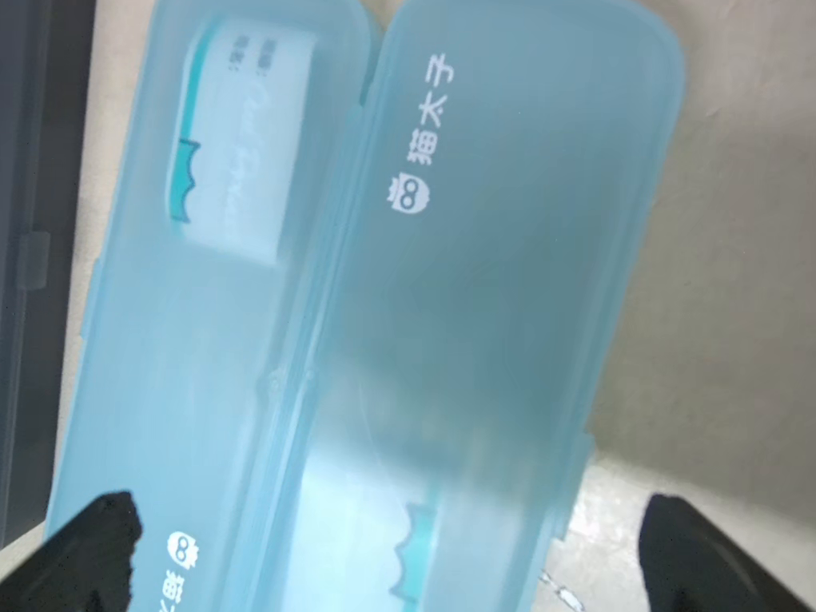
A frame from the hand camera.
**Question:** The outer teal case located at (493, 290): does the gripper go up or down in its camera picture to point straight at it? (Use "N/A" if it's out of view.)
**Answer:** up

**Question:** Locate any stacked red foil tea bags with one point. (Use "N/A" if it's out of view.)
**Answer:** N/A

